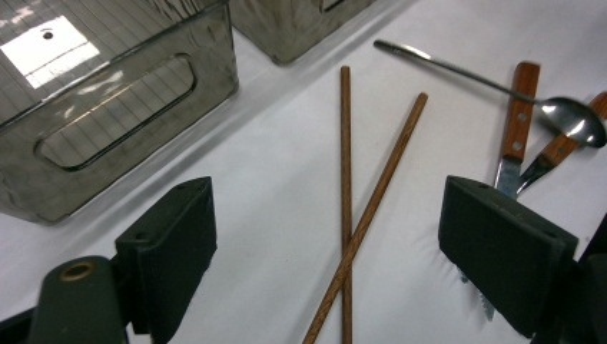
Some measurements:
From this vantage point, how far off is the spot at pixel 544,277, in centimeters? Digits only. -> 6.3
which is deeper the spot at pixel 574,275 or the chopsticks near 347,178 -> chopsticks near 347,178
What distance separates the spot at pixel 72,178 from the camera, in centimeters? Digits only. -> 16.1
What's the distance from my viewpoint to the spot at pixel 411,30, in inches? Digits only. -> 10.5
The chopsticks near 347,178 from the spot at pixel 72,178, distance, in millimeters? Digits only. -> 156
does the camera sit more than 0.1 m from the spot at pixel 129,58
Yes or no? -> Yes
